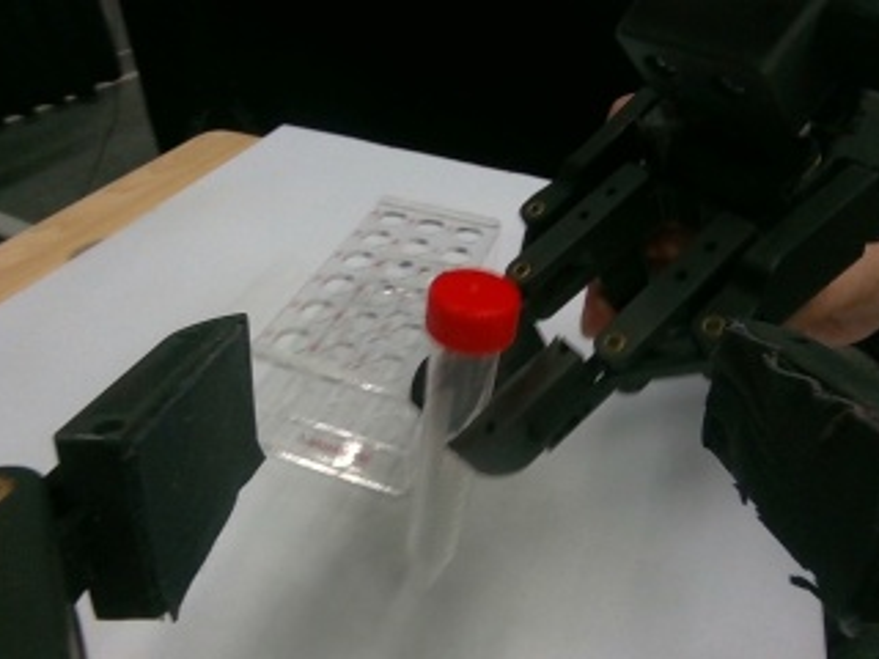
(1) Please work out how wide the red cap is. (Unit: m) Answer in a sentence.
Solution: The red cap has a width of 0.020 m.
